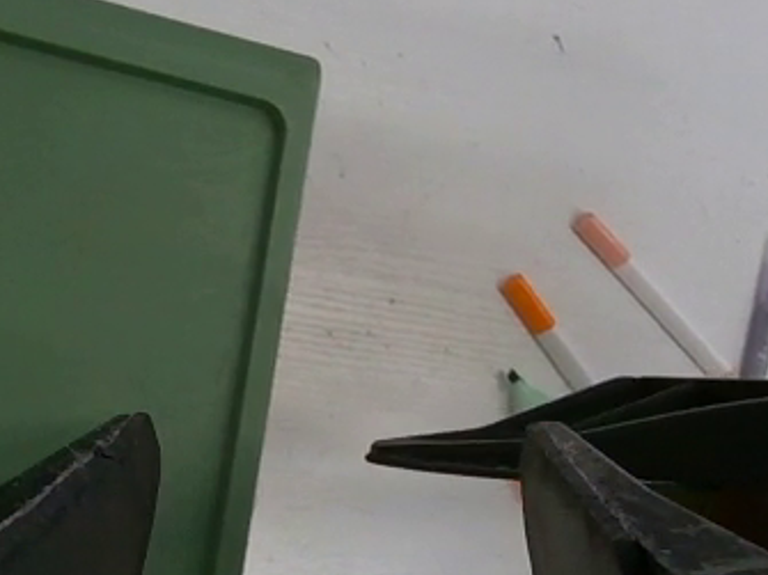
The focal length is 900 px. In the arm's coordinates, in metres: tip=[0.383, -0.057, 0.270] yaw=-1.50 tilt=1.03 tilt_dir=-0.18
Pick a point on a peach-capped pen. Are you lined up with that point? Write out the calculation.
Peach-capped pen: at (601, 239)
Where the gripper would land if lowered straight down: (131, 430)
Error right in the image: about 0.230 m
Error up in the image: about 0.097 m
Image right, in the arm's axes = (cos(yaw), sin(yaw)) = (cos(-1.50), sin(-1.50)) = (0.071, -0.997)
Image up, in the arm's axes = (-sin(yaw), cos(yaw)) = (0.997, 0.071)
Move = error right * image right + error up * image up = 0.230 * (0.071, -0.997) + 0.097 * (0.997, 0.071) = (0.113, -0.222) m
Goal = tip + move = (0.383, -0.057) + (0.113, -0.222) = (0.496, -0.279) m
Distance to move = sqrt(0.113^2 + (-0.222)^2) = 0.249 m
Lined up (within 0.02 m)? 0.249 >= 0.02, so no
